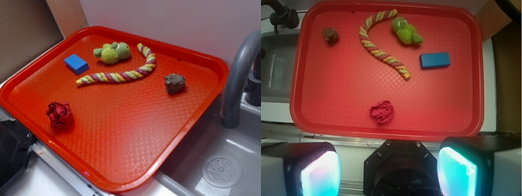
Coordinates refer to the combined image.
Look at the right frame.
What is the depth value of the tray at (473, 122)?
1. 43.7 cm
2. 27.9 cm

2.

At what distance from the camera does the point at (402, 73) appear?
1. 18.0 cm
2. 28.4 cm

2.

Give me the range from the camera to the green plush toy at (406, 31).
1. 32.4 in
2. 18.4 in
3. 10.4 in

3.

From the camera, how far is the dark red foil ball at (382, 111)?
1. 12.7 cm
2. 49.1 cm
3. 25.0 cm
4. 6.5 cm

3.

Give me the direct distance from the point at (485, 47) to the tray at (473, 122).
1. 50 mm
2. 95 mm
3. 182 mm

3.

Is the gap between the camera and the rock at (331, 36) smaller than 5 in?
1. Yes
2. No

2.

